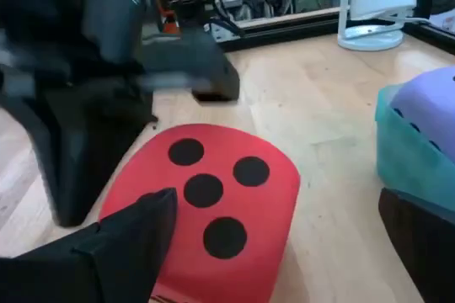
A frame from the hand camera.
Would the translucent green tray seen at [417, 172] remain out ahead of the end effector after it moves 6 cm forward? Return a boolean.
False
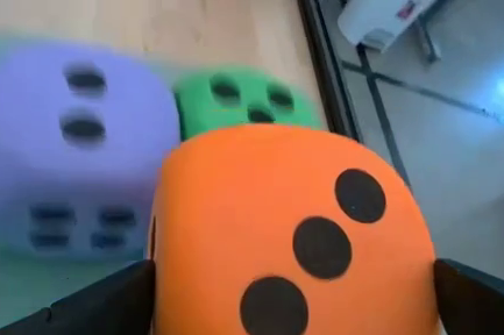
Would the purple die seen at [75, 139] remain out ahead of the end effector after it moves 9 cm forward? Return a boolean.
False
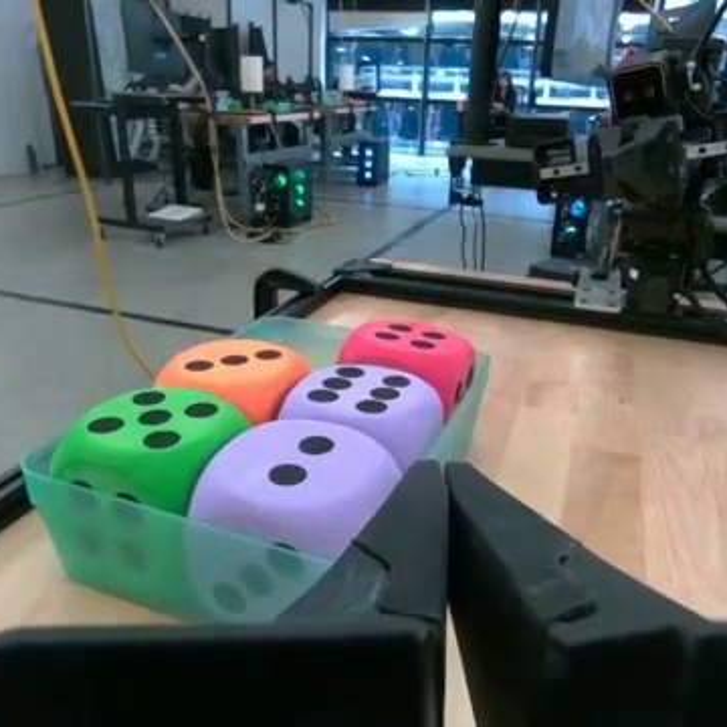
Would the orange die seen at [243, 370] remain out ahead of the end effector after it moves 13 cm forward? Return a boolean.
True
